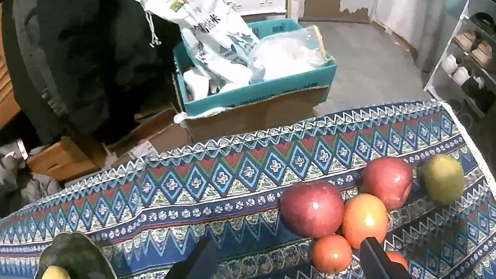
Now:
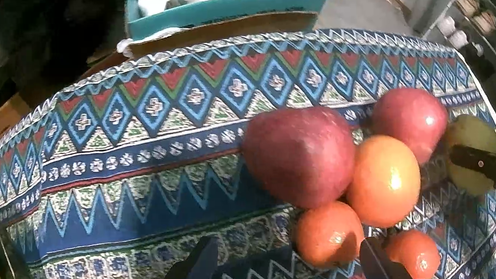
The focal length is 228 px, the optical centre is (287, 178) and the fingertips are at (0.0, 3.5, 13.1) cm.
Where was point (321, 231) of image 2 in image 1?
[325, 251]
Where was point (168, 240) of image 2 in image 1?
[236, 258]
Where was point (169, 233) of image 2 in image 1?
[238, 254]
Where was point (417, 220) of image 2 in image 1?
[399, 246]
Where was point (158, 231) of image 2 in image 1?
[231, 253]
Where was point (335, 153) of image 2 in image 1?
[330, 209]
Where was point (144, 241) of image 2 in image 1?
[221, 259]
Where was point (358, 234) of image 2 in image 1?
[348, 253]
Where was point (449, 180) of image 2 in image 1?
[427, 216]
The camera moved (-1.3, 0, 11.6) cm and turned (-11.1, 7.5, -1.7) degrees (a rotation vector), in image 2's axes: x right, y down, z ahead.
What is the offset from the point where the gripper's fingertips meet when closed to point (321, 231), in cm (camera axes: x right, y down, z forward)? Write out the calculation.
In image 1: (325, 251)
Lens distortion: too large to triangulate
Depth by eye ≈ 13.3 cm
Right of the camera ≈ 2.1 cm
Down from the camera ≈ 3.2 cm
Offset = (right, down, depth) − fingertips = (2.1, 3.2, 13.3) − (0.0, 3.5, 13.1) = (2.1, -0.3, 0.2) cm
Would closing now pinch that exact spot? maybe
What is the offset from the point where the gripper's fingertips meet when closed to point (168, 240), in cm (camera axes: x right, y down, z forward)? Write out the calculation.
In image 1: (236, 258)
Lens distortion: too large to triangulate
Depth by eye ≈ 13.8 cm
Right of the camera ≈ -8.2 cm
Down from the camera ≈ 4.2 cm
Offset = (right, down, depth) − fingertips = (-8.2, 4.2, 13.8) − (0.0, 3.5, 13.1) = (-8.2, 0.7, 0.7) cm
Would closing now pinch that exact spot? no
